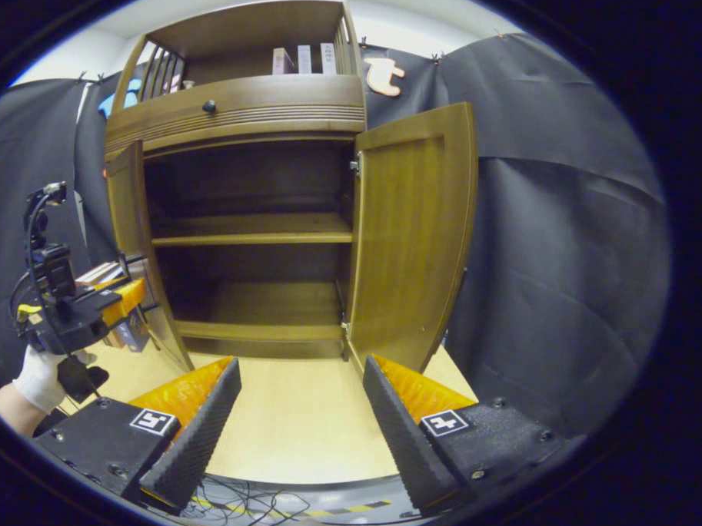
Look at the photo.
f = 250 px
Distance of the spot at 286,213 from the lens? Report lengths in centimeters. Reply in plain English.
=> The distance between the lens and the spot at 286,213 is 62.2 centimeters.
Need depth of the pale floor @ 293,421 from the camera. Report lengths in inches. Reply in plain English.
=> From the viewpoint of this photo, the pale floor @ 293,421 is 16.4 inches away.
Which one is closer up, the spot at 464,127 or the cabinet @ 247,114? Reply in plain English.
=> Depth-wise, of the spot at 464,127 and the cabinet @ 247,114, the nearer is the spot at 464,127.
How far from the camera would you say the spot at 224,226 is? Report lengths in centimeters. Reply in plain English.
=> From the lens, the spot at 224,226 is about 49.1 centimeters away.
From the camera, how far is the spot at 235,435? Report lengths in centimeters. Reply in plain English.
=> The spot at 235,435 appears at a camera distance of 35.0 centimeters.
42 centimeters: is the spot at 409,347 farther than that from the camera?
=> no
